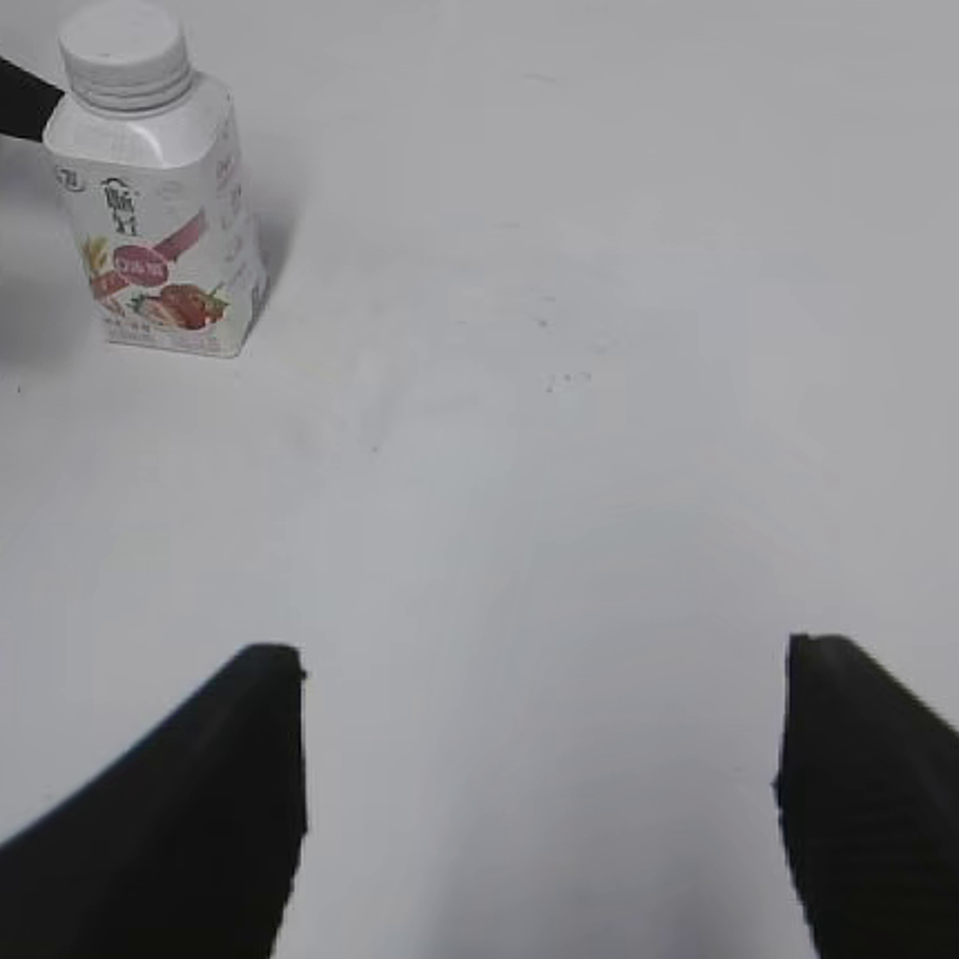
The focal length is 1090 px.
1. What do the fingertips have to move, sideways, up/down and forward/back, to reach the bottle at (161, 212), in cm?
Left 13.2 centimetres, up 0.3 centimetres, forward 30.0 centimetres.
